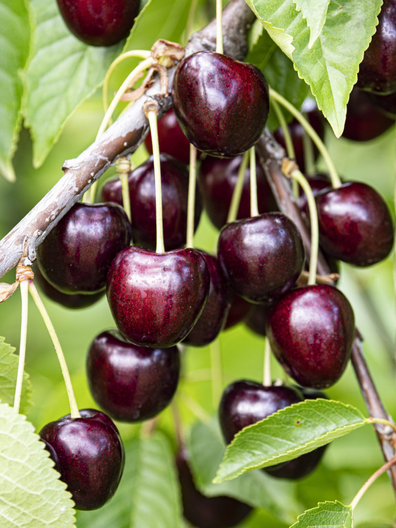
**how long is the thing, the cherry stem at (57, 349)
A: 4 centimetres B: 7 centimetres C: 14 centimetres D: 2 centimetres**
A: 4 centimetres

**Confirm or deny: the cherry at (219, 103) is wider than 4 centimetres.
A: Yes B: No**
B: No

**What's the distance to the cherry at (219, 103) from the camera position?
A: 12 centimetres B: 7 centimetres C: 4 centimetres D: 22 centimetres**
D: 22 centimetres

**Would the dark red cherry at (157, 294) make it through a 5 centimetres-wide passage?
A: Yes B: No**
A: Yes

